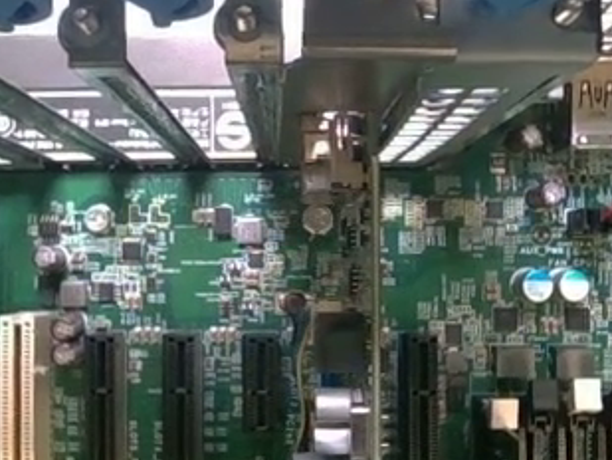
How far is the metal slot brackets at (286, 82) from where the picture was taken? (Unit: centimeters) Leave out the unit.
11.3
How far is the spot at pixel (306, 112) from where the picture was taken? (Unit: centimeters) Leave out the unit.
13.6
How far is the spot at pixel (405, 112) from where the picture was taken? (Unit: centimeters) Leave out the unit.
12.9
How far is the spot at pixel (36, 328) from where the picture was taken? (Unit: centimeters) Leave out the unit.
19.3
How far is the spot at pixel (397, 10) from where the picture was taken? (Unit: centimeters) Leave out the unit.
10.0
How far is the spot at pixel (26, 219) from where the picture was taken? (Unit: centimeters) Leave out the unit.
20.8
